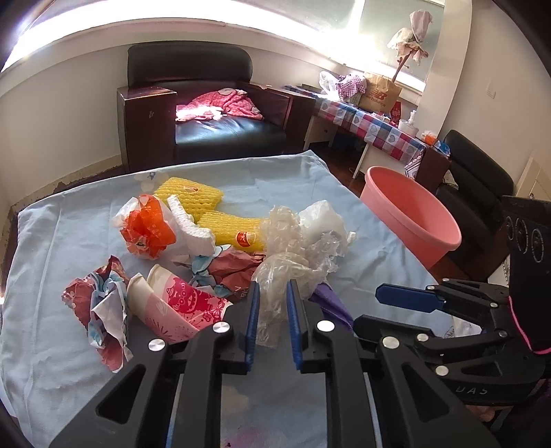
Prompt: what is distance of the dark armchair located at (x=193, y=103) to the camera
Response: 90.4 centimeters.

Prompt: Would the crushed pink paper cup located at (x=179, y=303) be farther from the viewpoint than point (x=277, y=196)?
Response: No.

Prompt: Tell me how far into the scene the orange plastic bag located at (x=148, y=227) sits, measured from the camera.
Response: 15.2 centimeters.

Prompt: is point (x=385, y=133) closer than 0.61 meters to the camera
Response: No.

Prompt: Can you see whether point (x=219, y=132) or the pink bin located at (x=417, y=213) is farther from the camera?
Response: Point (x=219, y=132).

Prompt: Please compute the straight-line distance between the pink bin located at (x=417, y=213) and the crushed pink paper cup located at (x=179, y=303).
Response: 49.0 centimeters.

